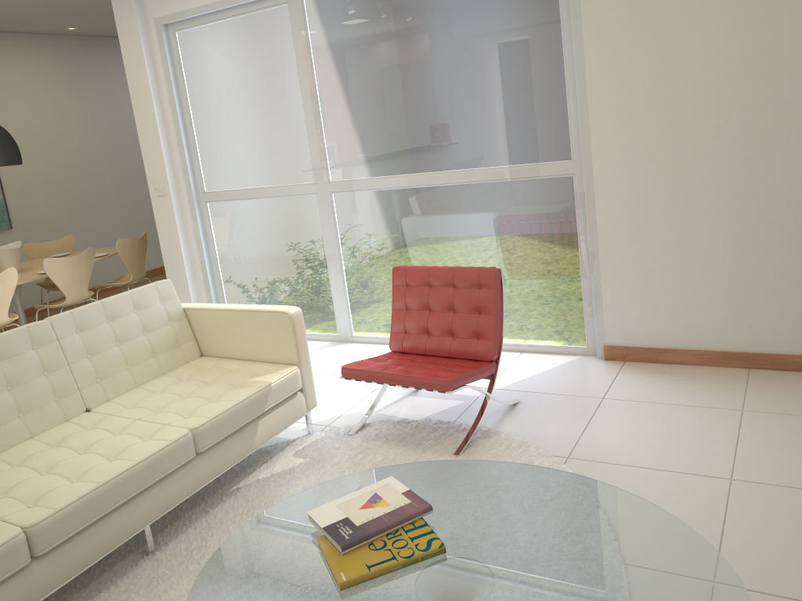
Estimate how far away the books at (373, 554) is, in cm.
208.3
